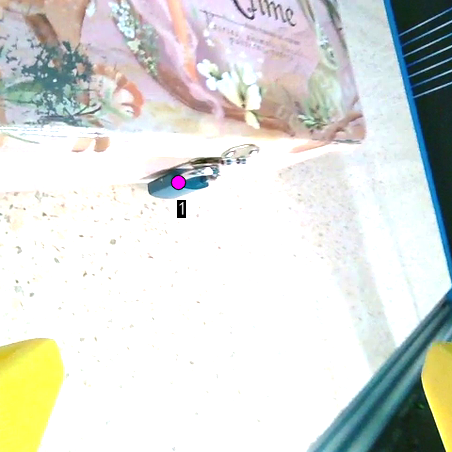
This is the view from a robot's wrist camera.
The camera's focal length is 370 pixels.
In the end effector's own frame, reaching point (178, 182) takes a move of 33 mm left, 7 mm up and 111 mm forward.
